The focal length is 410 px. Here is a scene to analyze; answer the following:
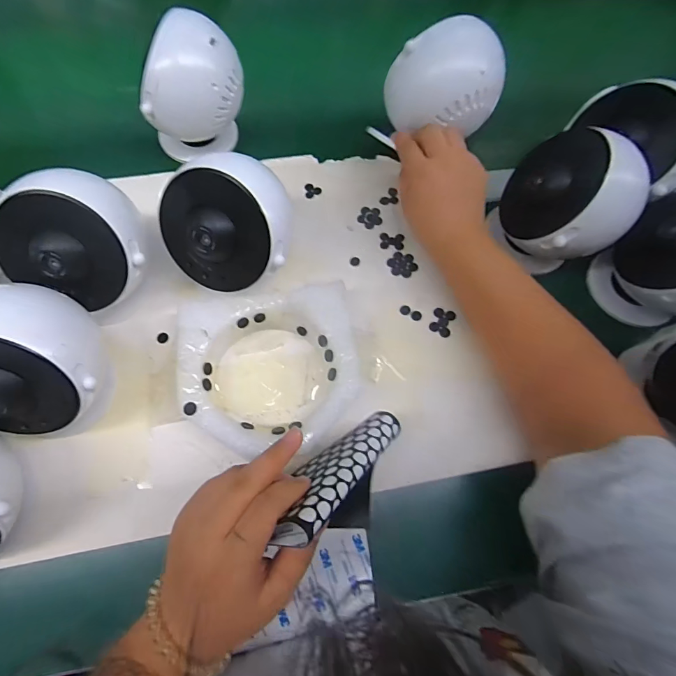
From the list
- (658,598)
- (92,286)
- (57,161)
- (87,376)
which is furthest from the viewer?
(57,161)

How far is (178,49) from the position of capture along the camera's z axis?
1.108ft

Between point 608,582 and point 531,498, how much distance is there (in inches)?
3.02

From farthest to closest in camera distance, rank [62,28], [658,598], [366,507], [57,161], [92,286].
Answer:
[57,161] → [62,28] → [366,507] → [92,286] → [658,598]

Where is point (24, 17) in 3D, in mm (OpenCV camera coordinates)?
(-740, -752, 869)

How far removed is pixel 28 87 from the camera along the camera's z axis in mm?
960

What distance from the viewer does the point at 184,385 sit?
313mm

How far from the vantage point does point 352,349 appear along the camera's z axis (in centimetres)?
34.1

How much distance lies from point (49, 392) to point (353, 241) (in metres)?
0.30

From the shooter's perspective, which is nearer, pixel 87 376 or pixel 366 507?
pixel 87 376

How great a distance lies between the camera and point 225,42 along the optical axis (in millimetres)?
356

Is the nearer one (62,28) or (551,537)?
(551,537)

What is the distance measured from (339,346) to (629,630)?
0.23 m

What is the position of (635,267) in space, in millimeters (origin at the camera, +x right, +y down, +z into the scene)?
(259, -63, 391)

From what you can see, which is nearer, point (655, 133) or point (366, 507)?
point (366, 507)

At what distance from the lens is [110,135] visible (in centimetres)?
111.4

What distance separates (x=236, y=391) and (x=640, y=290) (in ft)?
1.19

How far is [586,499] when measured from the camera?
263mm

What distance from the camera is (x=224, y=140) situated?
451 millimetres

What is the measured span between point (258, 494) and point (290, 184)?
1.068 ft

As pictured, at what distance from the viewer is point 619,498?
24.7 cm

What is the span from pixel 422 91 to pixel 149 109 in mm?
252

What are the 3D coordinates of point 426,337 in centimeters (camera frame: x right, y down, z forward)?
(8.0, 0.0, 39.7)
